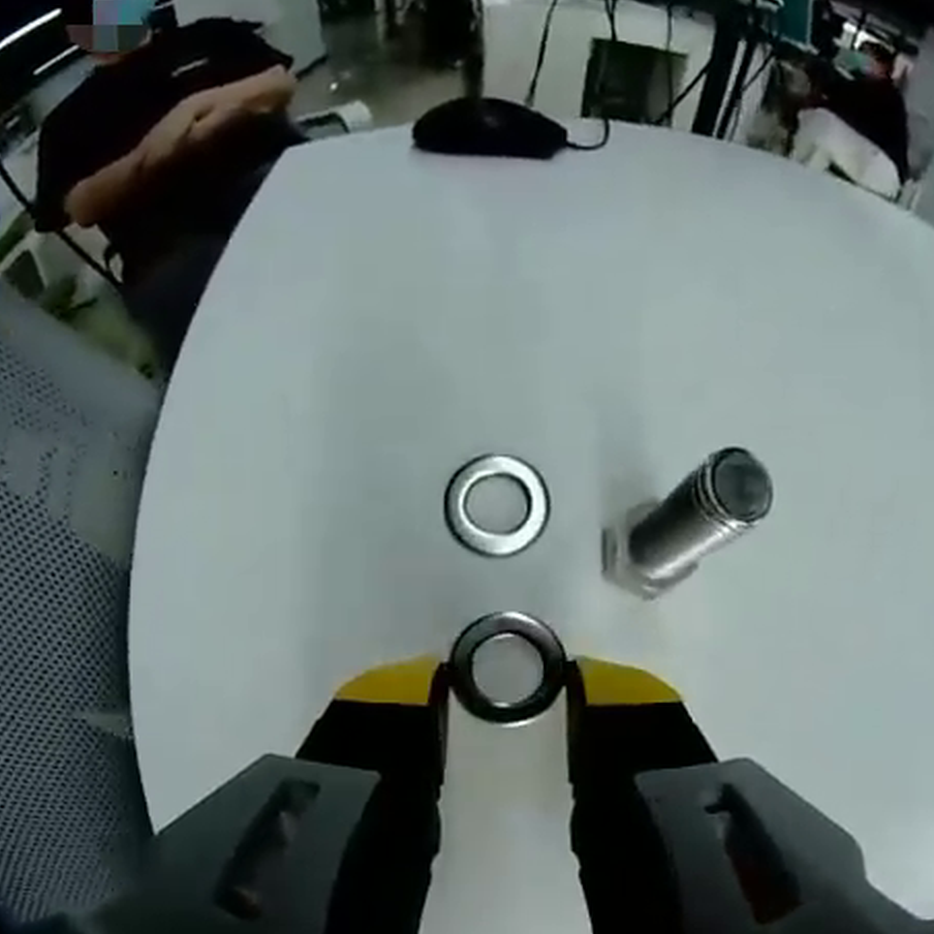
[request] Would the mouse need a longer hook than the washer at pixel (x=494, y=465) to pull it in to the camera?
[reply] yes
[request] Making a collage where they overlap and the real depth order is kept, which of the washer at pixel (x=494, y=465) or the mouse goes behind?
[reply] the mouse
